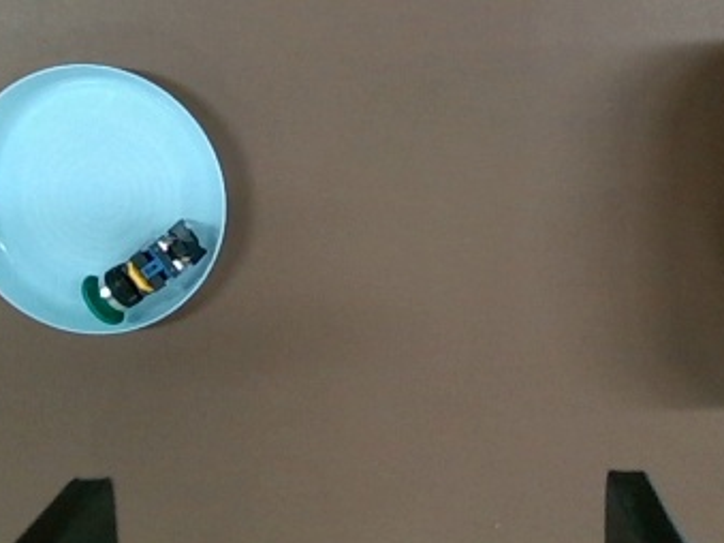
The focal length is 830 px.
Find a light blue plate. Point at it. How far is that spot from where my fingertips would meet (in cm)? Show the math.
Where the fingertips would meet: at (367, 491), depth ≈ 16.4 cm
Light blue plate: at (82, 163), depth ≈ 56.9 cm
Ahead = object depth - fingertip depth = 56.9 - 16.4 = 40.5 cm
Right of the fingertips ≈ -22.2 cm
Down from the fingertips ≈ -7.3 cm
Distance = √(ahead² + right² + down²) = √(40.5² + (-22.2)² + (-7.3)²) = 46.8 cm
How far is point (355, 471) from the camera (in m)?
0.596
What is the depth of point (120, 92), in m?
0.561
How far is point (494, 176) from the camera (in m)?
0.566
